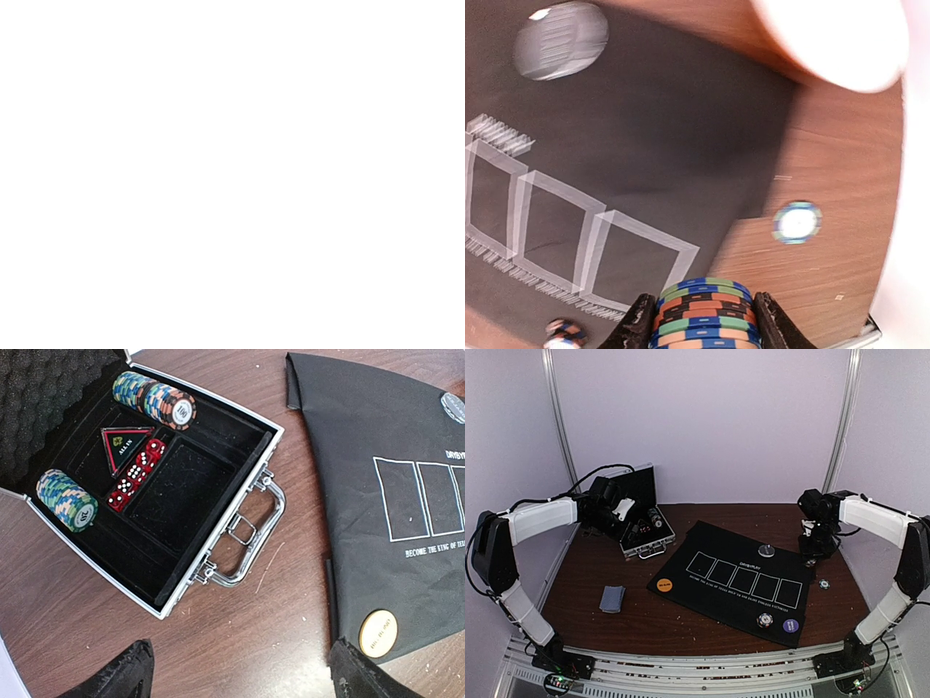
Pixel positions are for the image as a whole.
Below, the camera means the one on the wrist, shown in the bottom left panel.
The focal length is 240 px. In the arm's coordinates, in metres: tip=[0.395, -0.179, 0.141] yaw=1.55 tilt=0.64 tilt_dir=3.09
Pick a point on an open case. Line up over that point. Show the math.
Open case: pixel (182, 494)
Spot straight below the gripper: (240, 614)
Gap right in the picture ≈ -0.056 m
Gap up in the picture ≈ 0.113 m
Picture right, in the arm's axes = (cos(yaw), sin(yaw)) = (cos(1.55), sin(1.55)) = (0.021, 1.000)
Picture up, in the arm's axes = (-sin(yaw), cos(yaw)) = (-1.000, 0.021)
Move = gap right · picture right + gap up · picture up = -0.056 · (0.021, 1.000) + 0.113 · (-1.000, 0.021) = (-0.114, -0.054) m
Goal = tip + move = (0.395, -0.179) + (-0.114, -0.054) = (0.281, -0.233) m
Length of the move = √((-0.114)² + (-0.054)²) = 0.126 m
Lined up already (within 0.02 m)? 0.126 ≥ 0.02, so no
